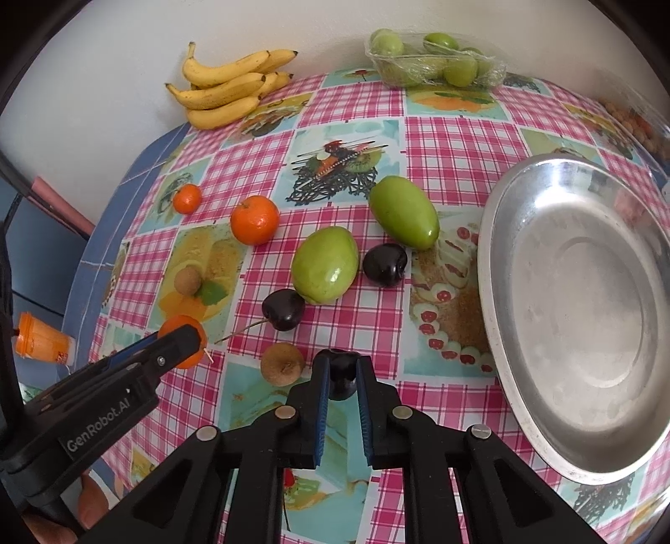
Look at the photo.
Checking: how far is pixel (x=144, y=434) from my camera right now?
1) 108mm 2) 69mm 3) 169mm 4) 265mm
3

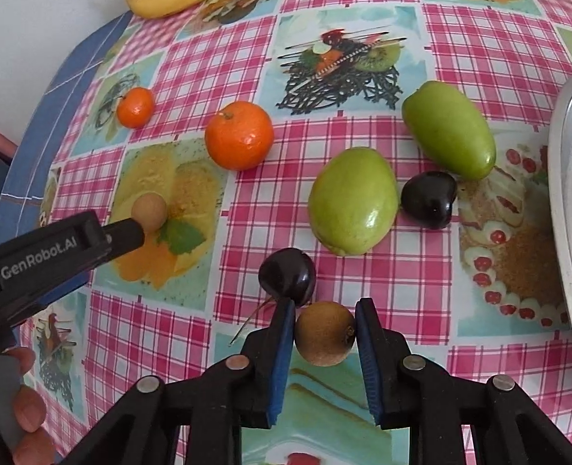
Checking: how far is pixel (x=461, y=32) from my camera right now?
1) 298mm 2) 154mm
2

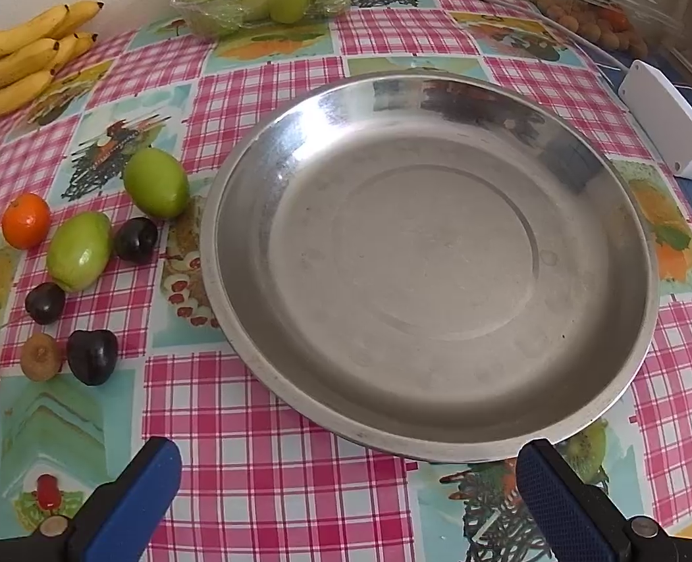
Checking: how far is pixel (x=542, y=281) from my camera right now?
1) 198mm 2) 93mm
1

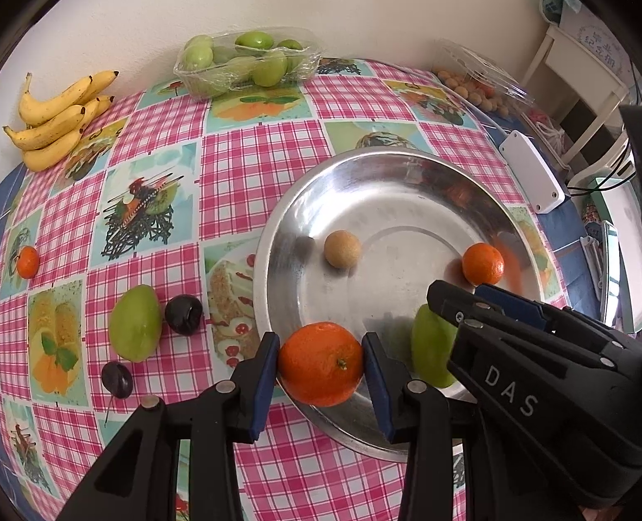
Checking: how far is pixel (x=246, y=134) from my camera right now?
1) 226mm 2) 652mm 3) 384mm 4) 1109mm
1

